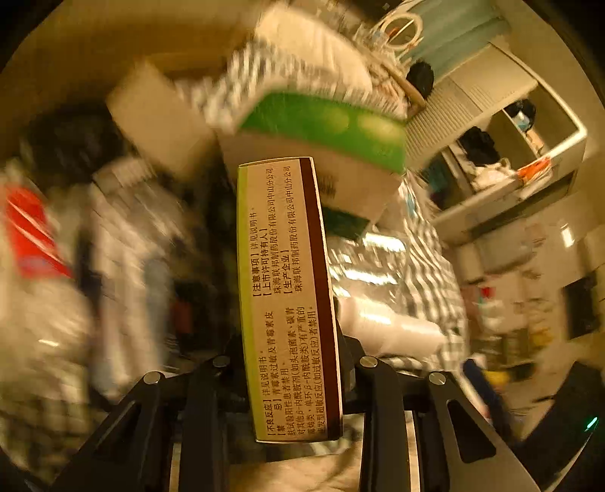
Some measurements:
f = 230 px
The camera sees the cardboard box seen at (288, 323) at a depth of seventy millimetres.
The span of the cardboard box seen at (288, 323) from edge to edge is twenty-nine millimetres.
